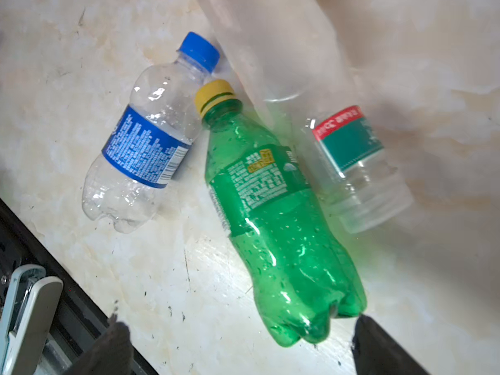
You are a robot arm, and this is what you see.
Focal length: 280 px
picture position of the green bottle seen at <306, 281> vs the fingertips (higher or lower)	higher
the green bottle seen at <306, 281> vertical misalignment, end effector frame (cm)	2.5 down
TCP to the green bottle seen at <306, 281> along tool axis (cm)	4.8
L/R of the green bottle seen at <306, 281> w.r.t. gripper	right
